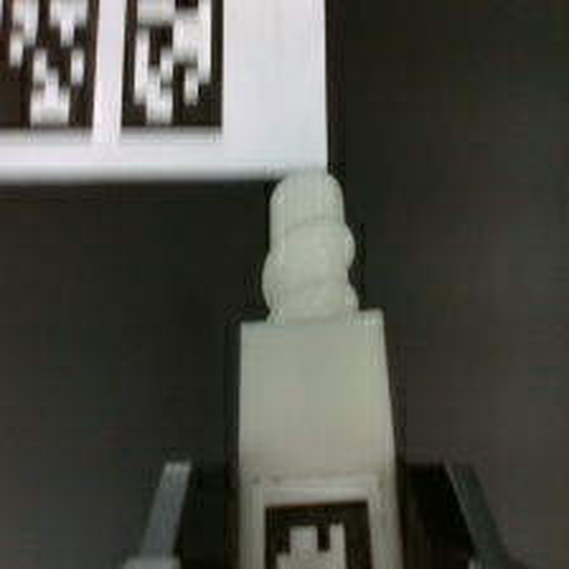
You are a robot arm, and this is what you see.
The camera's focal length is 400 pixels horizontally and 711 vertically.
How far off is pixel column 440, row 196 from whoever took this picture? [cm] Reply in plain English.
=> Maybe 19.1cm.
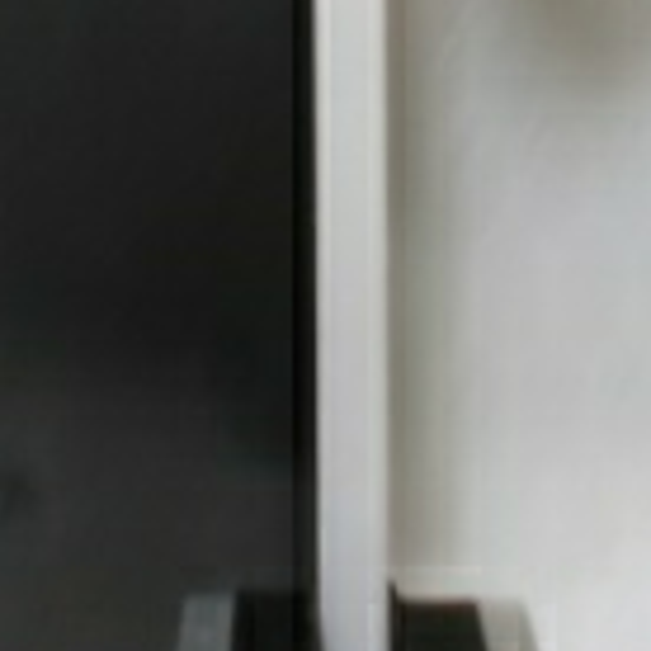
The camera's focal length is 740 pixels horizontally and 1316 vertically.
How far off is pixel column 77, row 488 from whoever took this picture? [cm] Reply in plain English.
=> Maybe 10.8cm.
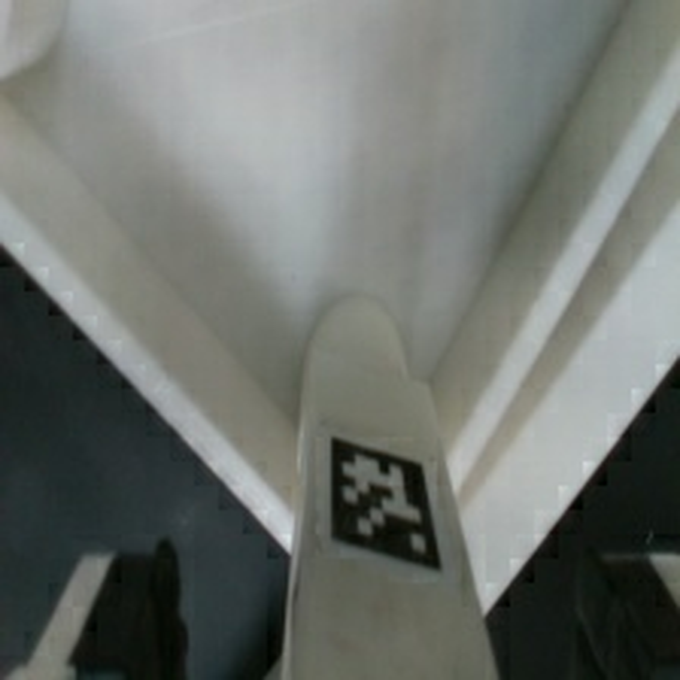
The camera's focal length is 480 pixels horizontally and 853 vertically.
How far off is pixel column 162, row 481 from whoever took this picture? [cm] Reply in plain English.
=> Maybe 16.1cm.
